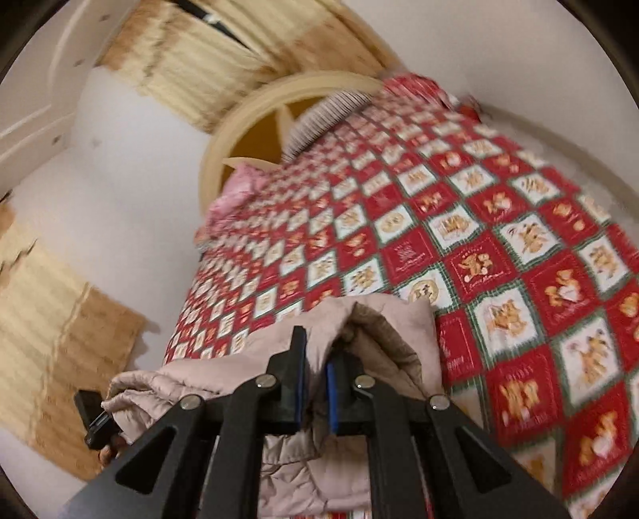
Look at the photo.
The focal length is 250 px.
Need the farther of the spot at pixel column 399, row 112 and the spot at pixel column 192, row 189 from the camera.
The spot at pixel column 192, row 189
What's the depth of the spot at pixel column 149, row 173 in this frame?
1.77 meters
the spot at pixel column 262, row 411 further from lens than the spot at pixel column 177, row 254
Nope
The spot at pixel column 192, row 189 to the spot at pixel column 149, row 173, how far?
0.51 meters
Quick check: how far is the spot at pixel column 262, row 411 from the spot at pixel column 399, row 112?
1.08 meters
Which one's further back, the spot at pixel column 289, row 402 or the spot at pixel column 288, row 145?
The spot at pixel column 288, row 145
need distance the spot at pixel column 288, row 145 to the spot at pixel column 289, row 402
1.49 meters
